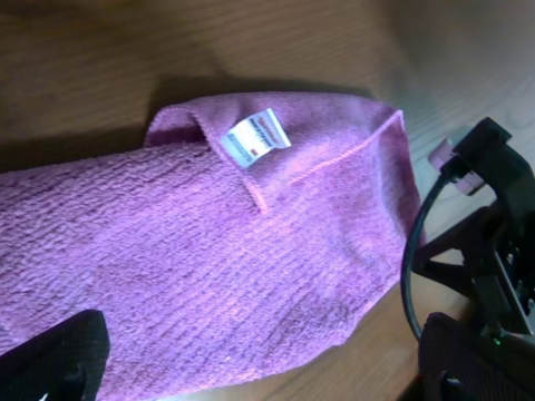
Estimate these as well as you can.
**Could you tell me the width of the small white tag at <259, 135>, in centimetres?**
Best guess: 2.0 cm.

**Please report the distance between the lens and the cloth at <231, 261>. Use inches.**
Maybe 7.9 in.

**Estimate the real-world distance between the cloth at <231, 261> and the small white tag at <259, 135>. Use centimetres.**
Looks like 7.1 cm.

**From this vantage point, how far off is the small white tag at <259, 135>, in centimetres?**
Close to 17.9 cm.

